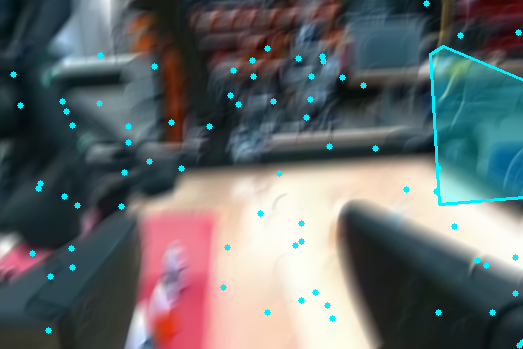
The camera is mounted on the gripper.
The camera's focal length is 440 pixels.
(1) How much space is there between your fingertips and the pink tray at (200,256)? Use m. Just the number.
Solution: 0.377
